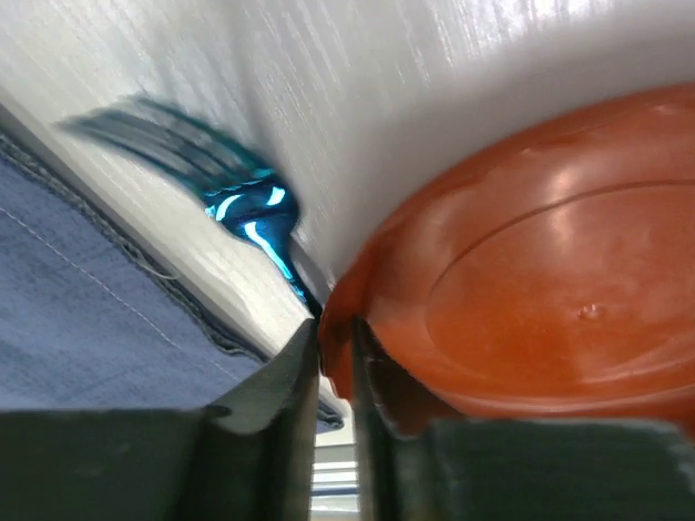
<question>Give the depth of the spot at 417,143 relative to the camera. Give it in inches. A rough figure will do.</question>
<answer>4 in.</answer>
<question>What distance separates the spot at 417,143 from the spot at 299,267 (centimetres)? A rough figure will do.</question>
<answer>It comes to 5 cm.</answer>
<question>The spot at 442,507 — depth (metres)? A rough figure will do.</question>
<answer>Maybe 0.04 m.</answer>
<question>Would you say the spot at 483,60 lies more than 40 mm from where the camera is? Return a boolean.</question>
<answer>True</answer>
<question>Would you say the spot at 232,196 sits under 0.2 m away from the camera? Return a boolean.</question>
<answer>True</answer>
